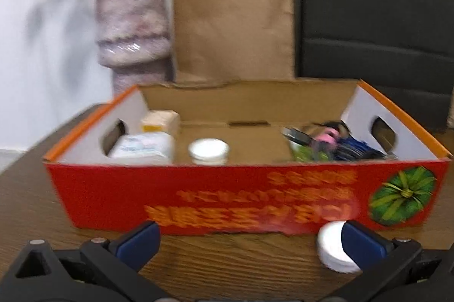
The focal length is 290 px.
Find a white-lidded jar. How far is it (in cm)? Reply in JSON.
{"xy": [209, 150], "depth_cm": 31.3}
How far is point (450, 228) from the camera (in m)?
0.210
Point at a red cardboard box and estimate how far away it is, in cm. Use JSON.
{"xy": [264, 191], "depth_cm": 19.3}
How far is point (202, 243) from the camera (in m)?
0.213
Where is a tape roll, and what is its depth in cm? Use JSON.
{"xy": [332, 255], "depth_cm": 18.0}
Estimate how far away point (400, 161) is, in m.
0.183
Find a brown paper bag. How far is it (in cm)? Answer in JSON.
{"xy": [232, 4], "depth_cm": 40.5}
